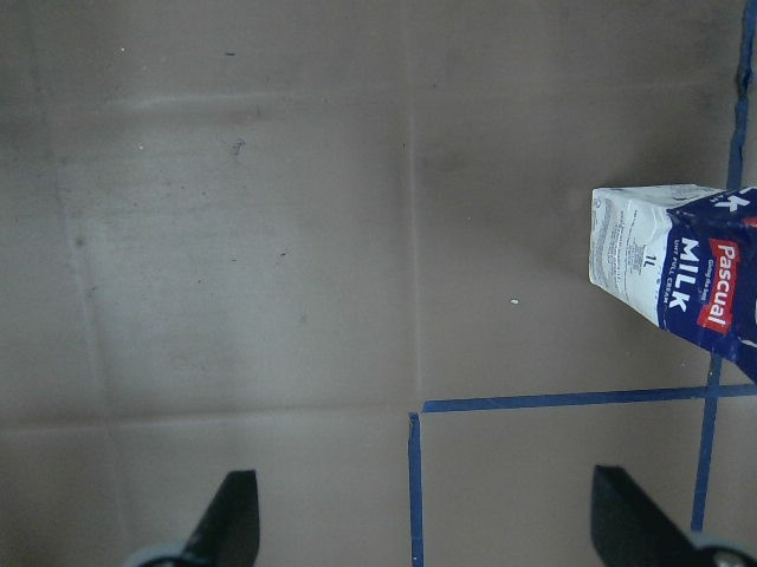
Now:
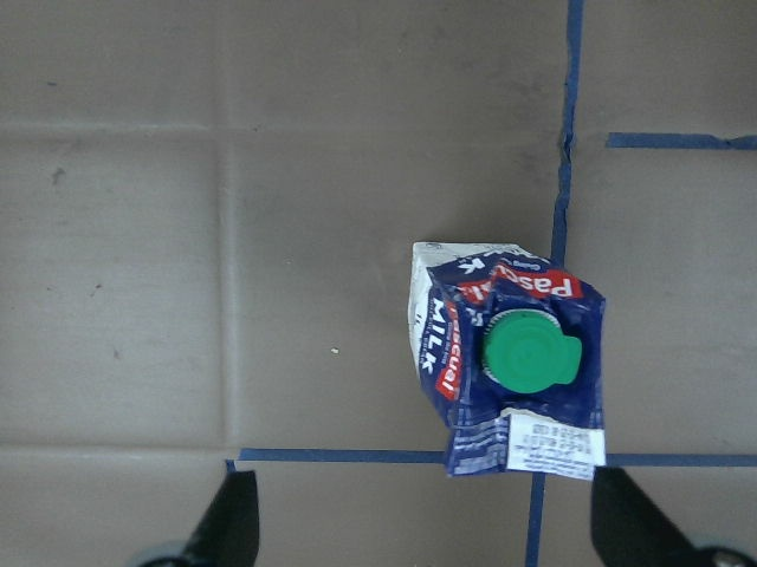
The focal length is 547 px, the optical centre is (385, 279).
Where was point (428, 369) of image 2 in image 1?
[680, 307]
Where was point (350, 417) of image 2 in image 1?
[529, 364]
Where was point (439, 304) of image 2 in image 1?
[692, 243]
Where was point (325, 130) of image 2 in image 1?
[505, 81]
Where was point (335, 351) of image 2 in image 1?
[514, 302]
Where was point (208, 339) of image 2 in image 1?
[391, 298]
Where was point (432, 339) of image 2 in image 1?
[680, 278]
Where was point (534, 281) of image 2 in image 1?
out of view
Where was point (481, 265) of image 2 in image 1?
[745, 201]
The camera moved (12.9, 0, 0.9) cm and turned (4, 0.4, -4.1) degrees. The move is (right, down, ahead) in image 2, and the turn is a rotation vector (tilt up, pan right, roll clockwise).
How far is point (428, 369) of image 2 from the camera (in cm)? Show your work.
In image 1: (680, 307)
Lens distortion: small
Without the rotation = (680, 307) rotated by (-4, -0.4, 4.1) degrees = (673, 366)
Disparity in x = 673 − 428 = 245 px
Pixels from centre = 673 − 385 = 288 px
Depth = (focal length × move right − pixels from centre × move ahead) / disparity = (547 × 12.9 − 288 × 0.9) / 245 = (7056.3 − 259.2) / 245 = 6797.1 / 245 = 27.7 cm
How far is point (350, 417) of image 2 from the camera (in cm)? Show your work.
In image 1: (529, 364)
Lens distortion: small
Without the rotation = (529, 364) rotated by (-4, -0.4, 4.1) degrees = (519, 414)
Disparity in x = 519 − 350 = 169 px
Pixels from centre = 519 − 385 = 134 px
Depth = (focal length × move right − pixels from centre × move ahead) / disparity = (547 × 12.9 − 134 × 0.9) / 169 = (7056.3 − 120.6) / 169 = 6935.7 / 169 = 41.0 cm
